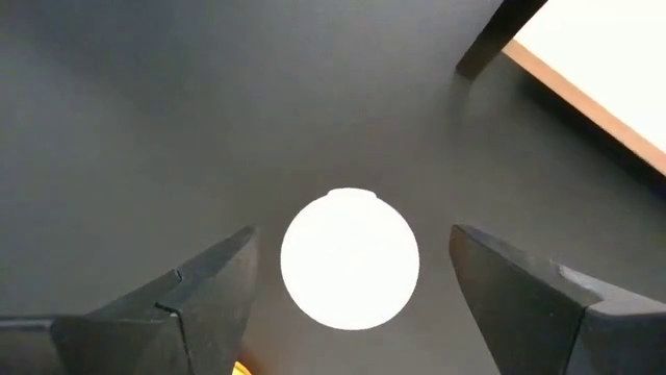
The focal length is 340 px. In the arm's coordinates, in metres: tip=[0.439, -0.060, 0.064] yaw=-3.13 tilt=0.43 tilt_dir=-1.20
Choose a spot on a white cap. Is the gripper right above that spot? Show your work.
White cap: pixel (350, 258)
Spot straight below the gripper: (364, 244)
Gap right in the image ≈ -0.004 m
Gap up in the image ≈ -0.005 m
Image right, in the arm's axes = (cos(yaw), sin(yaw)) = (cos(-3.13), sin(-3.13)) = (-1.000, -0.012)
Image up, in the arm's axes = (-sin(yaw), cos(yaw)) = (0.012, -1.000)
Move = gap right * image right + gap up * image up = -0.004 * (-1.000, -0.012) + (-0.005) * (0.012, -1.000) = (0.004, 0.005) m
Target = tip + move = (0.439, -0.060) + (0.004, 0.005) = (0.443, -0.055) m
Distance to move = sqrt(0.004^2 + 0.005^2) = 0.006 m
Lined up (within 0.02 m)? 0.006 < 0.02, so yes
